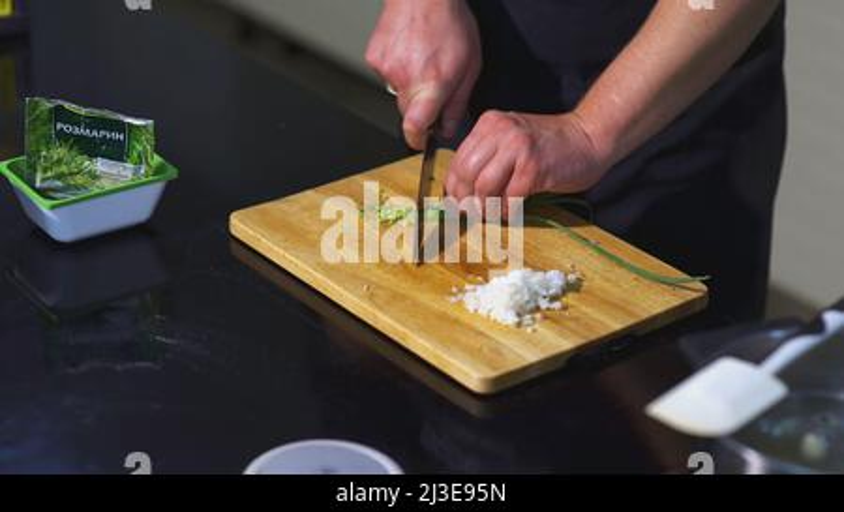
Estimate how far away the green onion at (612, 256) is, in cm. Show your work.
Opposite edges: (528, 218), (704, 282)
Real size ≈ 15.0 cm
Size in the image = √((704 − 528)² + (282 − 218)²) = 187 px
Focal length ≈ 1930 px
Distance = focal length × real size / size in the image = 1930 × 15.0 / 187 = 154.8 cm
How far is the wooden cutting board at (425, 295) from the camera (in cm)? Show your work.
Opposite edges: (228, 224), (705, 301)
Real size ≈ 37.4 cm
Size in the image = √((705 − 228)² + (301 − 224)²) = 483 px
Distance = focal length × real size / size in the image = 1930 × 37.4 / 483 = 149.4 cm
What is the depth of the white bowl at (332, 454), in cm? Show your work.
Opposite edges: (244, 469), (402, 469)
Real size ≈ 10.6 cm
Size in the image = 402 − 244 = 158 px
Distance = focal length × real size / size in the image = 1930 × 10.6 / 158 = 129.5 cm
